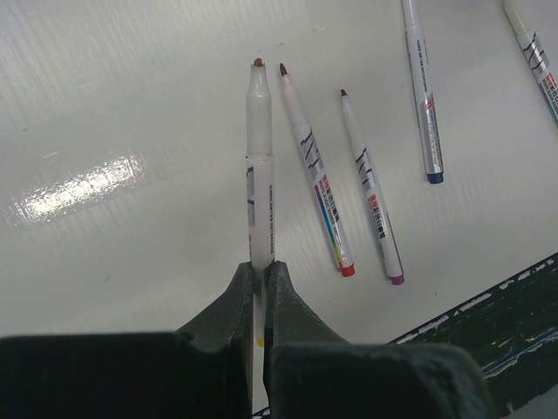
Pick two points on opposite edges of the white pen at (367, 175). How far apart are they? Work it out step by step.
Physical span ≈ 13.2 cm
Edges: (343, 90), (398, 285)
Span in pixels = √((398 - 343)² + (285 - 90)²) = 203 px
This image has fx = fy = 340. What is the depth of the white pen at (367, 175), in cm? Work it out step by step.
Distance from the camera = focal length × physical span / span in pixels = 340 × 13.2 / 203 = 22.1 cm
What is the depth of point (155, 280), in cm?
19.6
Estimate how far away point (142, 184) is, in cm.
18.6
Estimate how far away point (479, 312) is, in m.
0.259
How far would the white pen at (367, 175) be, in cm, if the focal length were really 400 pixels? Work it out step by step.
Distance from the camera = focal length × physical span / span in pixels = 400 × 13.2 / 203 = 26.0 cm
